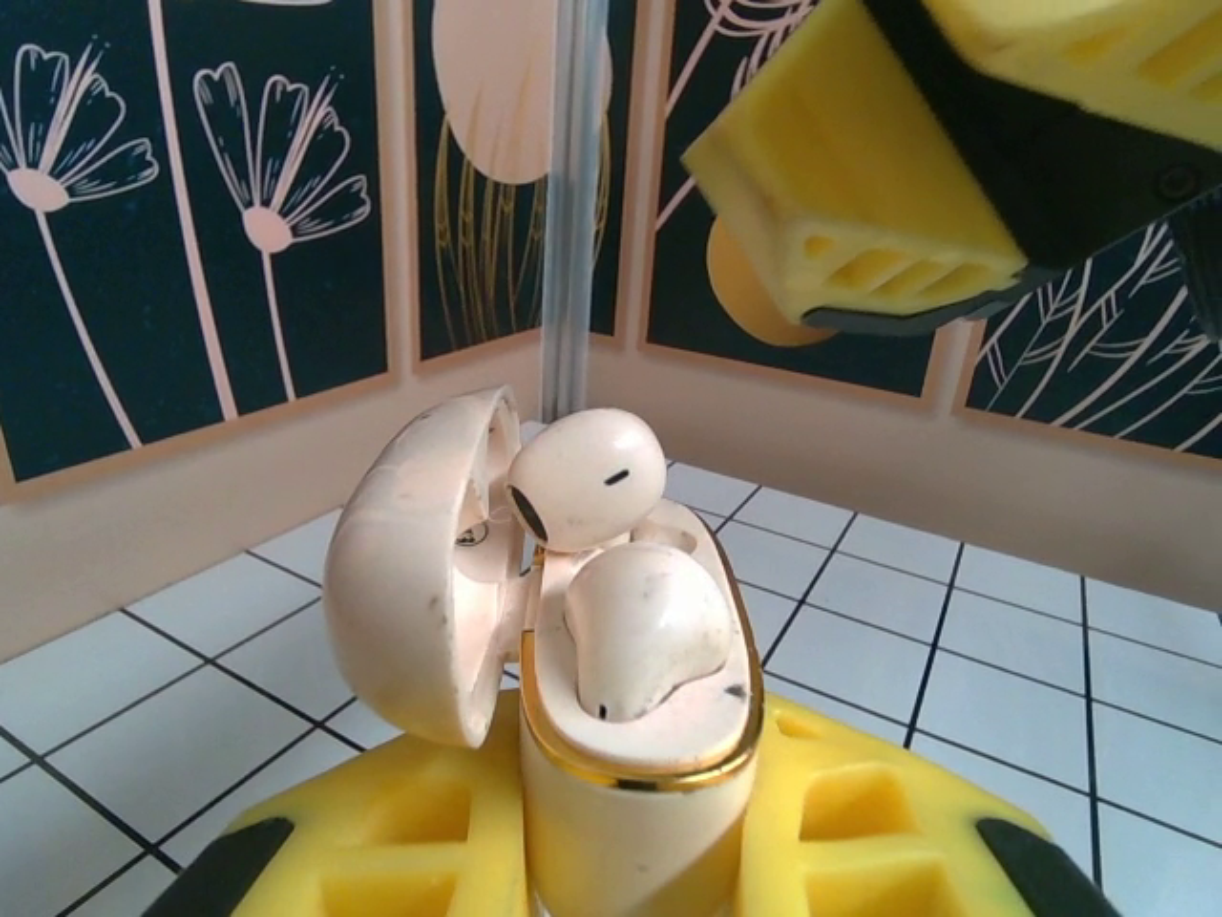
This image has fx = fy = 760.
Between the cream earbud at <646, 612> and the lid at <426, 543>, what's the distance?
0.8 inches
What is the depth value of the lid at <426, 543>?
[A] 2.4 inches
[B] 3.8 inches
[A] 2.4 inches
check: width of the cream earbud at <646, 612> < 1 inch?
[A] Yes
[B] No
[A] Yes
